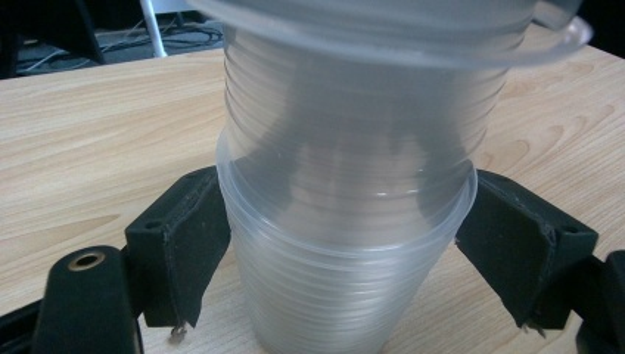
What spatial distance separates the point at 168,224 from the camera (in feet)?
0.216

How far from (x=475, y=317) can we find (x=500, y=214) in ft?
0.315

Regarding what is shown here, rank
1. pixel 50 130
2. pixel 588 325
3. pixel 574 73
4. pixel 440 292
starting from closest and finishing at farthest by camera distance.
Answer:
pixel 588 325
pixel 440 292
pixel 50 130
pixel 574 73

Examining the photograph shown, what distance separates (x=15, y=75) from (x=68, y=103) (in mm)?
1516

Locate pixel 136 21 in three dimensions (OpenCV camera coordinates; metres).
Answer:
(-0.970, -0.858, 1.746)

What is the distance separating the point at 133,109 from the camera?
10.06 inches

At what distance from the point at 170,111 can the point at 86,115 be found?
0.062 metres

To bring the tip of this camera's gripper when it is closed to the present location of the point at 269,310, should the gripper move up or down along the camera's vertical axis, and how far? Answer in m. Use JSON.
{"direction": "down", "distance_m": 0.034}

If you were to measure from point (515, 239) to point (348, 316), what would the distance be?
0.047 m

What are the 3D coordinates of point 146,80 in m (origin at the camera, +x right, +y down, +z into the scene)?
(-0.151, -0.088, 0.289)

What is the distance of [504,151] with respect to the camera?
24.7 centimetres

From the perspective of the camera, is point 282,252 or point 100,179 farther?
point 100,179

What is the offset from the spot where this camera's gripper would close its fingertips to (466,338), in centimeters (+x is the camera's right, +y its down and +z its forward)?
(6.1, 6.6, 3.2)

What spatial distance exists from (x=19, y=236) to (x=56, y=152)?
7.0 centimetres

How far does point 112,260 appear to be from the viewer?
61mm

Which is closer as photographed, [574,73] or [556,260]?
[556,260]

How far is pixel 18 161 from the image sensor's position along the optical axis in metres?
0.207

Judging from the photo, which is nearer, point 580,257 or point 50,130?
point 580,257

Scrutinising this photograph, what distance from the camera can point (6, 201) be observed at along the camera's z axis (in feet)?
0.602

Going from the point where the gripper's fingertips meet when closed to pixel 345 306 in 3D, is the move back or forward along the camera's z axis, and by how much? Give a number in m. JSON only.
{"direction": "back", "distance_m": 0.028}

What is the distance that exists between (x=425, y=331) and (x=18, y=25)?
201.8cm

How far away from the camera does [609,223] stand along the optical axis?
20.0cm

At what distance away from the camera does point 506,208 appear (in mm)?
79

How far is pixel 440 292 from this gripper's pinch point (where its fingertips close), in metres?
0.088

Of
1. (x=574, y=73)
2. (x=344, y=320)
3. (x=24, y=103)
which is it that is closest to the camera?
(x=344, y=320)

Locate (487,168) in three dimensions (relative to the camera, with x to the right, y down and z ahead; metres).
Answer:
(0.126, -0.006, 0.230)

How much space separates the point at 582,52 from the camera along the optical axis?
40.5 centimetres
